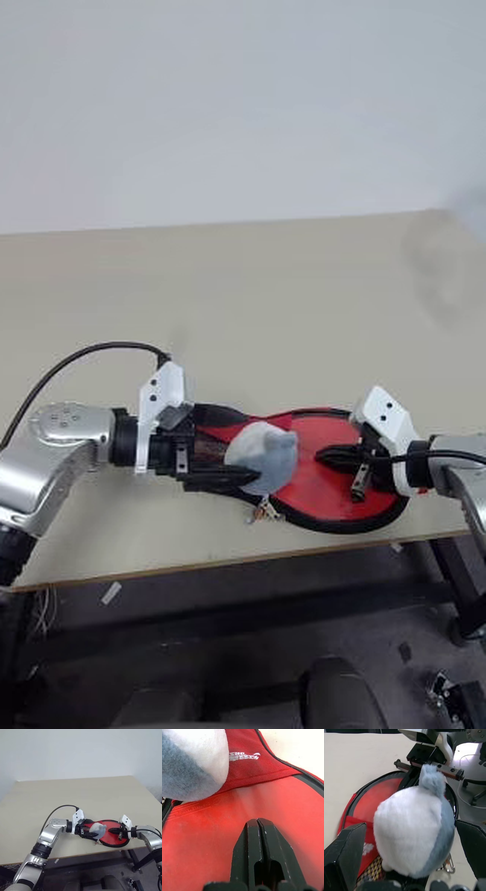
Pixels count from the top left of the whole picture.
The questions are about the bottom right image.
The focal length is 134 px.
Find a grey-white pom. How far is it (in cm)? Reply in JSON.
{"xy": [413, 830], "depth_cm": 7.9}
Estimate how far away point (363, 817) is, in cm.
19.3
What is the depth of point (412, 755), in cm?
18.1
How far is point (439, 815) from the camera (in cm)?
8.0
